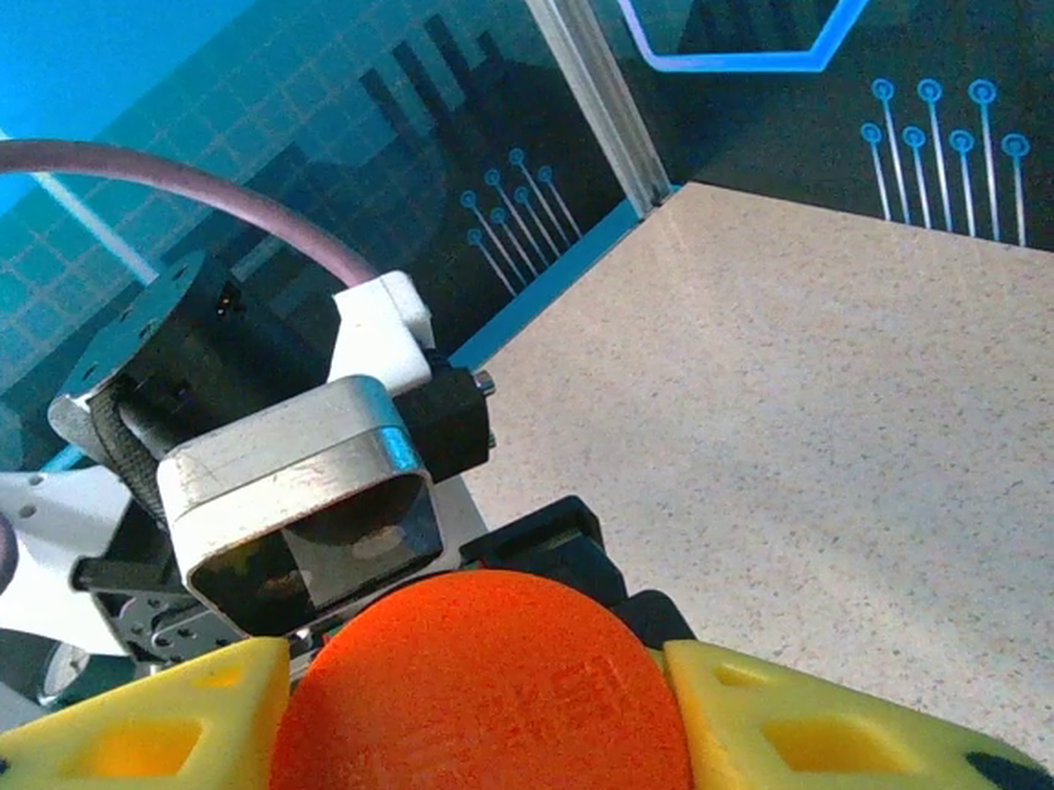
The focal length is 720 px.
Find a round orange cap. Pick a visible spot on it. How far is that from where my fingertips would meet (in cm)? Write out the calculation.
Where the fingertips would meet: at (480, 679), depth ≈ 9.3 cm
Round orange cap: at (477, 708), depth ≈ 7.7 cm
Ahead = object depth - fingertip depth = 7.7 - 9.3 = -1.6 cm
Right of the fingertips ≈ -0.1 cm
Down from the fingertips ≈ -0.3 cm
Distance = √(ahead² + right² + down²) = √((-1.6)² + (-0.1)² + (-0.3)²) = 1.6 cm
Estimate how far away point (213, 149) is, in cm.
67.8
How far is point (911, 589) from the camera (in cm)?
41.2
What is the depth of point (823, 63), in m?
0.56
